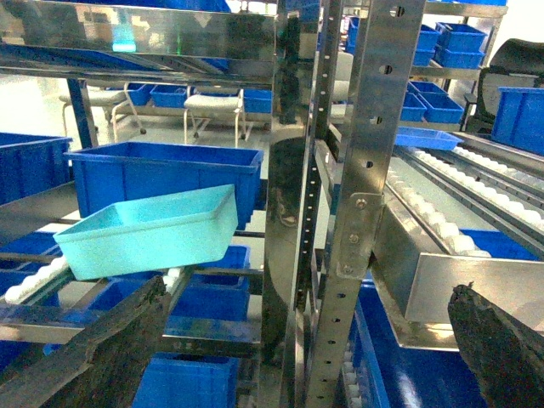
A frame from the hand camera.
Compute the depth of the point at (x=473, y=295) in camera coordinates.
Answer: ~91 millimeters
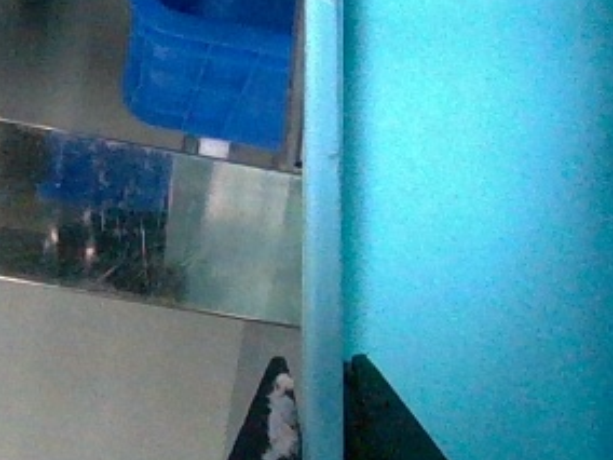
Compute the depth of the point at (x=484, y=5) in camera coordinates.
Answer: ~206 millimeters
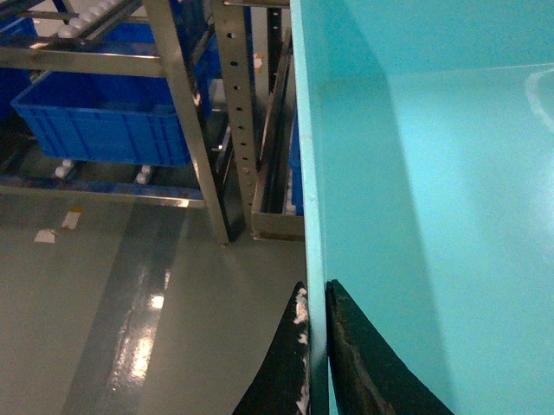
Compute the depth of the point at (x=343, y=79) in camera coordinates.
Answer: ~232 millimeters
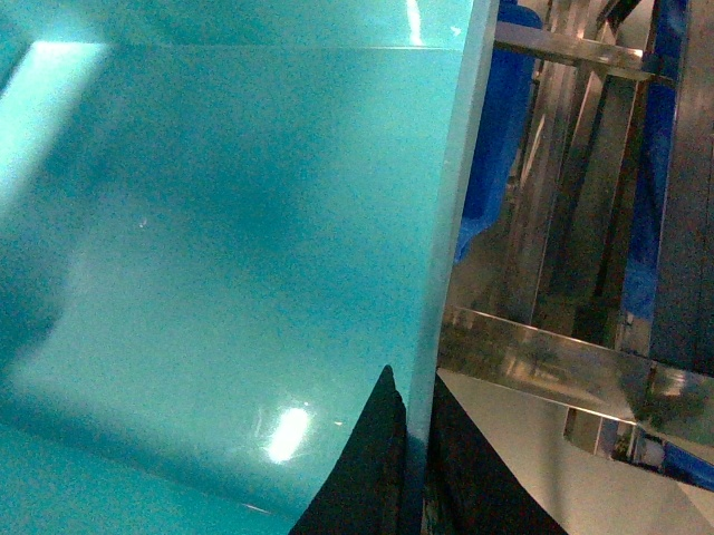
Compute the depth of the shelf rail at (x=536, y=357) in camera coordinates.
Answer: ~237 millimeters
